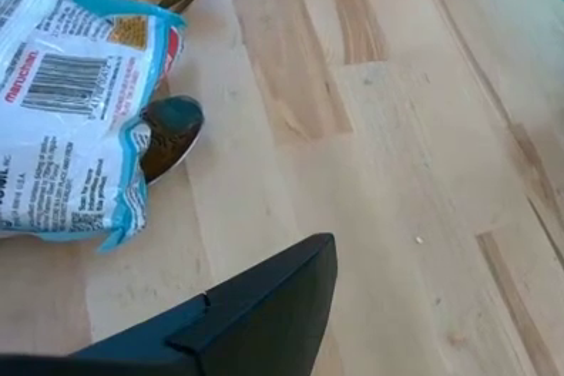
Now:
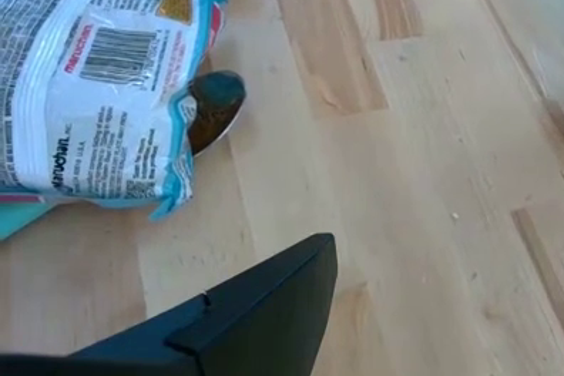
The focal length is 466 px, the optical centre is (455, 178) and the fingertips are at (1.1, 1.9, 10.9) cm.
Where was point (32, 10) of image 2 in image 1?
out of view
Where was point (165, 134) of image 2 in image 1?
[115, 164]
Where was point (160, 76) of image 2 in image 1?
[110, 104]
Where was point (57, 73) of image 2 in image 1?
out of view
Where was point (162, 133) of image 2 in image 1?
[112, 162]
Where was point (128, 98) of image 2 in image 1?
[75, 128]
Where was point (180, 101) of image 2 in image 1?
[132, 129]
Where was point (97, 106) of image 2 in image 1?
[40, 136]
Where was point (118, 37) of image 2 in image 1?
[66, 64]
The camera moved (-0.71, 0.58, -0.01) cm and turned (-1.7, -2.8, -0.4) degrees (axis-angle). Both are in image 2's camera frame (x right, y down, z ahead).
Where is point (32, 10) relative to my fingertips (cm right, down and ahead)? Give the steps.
Match in image 1: out of view, so can't triangulate
Depth ≈ 18.0 cm
Right of the camera ≈ -16.6 cm
Down from the camera ≈ -6.6 cm
Offset = (right, down, depth) - fingertips = (-16.6, -6.6, 18.0) - (1.1, 1.9, 10.9) = (-17.7, -8.5, 7.1) cm
Between the fingers? no
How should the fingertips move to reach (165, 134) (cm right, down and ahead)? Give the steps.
Match in image 1: (115, 164)
Lens distortion: small, but the point shifts too little to triangulate reliably
Depth ≈ 18.8 cm
Right of the camera = (x - centre x) · depth / focal length = (165 - 455) · 18.8 / 466 = -11.7 cm
Down from the camera = (y - centre y) · depth / focal length = (134 - 178) · 18.8 / 466 = -1.8 cm
Offset = (right, down, depth) - fingertips = (-11.7, -1.8, 18.8) - (1.1, 1.9, 10.9) = (-12.8, -3.7, 7.9) cm
Between the fingers? no
